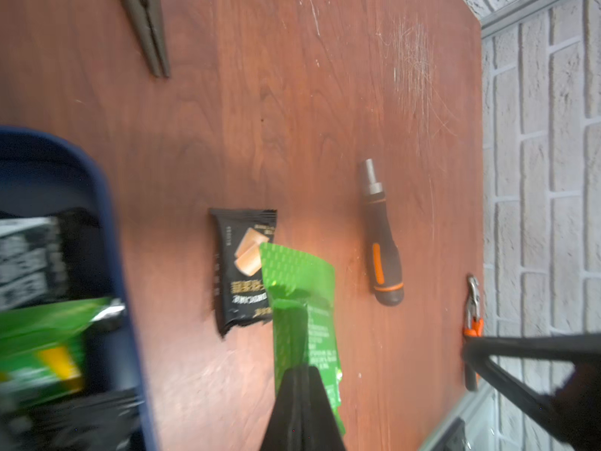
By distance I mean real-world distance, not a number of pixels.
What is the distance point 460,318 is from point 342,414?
0.334 meters

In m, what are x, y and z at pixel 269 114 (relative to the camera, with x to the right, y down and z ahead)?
(-0.026, -0.087, 0.214)

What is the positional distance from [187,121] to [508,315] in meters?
0.752

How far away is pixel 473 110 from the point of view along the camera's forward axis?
522 millimetres

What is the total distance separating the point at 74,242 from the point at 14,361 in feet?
0.159

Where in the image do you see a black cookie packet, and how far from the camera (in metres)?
(238, 269), 0.179 metres

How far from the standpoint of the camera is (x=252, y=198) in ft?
0.665

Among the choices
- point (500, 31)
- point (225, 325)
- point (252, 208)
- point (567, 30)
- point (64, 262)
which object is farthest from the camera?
point (500, 31)

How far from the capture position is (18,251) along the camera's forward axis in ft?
0.354

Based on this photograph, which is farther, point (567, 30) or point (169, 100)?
point (567, 30)

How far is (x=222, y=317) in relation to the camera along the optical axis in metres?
0.180

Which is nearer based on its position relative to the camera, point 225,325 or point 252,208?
point 225,325

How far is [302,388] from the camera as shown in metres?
0.078

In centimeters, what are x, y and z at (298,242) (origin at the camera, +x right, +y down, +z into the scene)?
(-0.2, 1.5, 22.9)

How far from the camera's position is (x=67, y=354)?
0.356ft

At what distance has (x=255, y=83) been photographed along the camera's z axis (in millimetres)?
206

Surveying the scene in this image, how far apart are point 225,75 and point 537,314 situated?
0.742m

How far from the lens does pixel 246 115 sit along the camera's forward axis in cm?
20.0
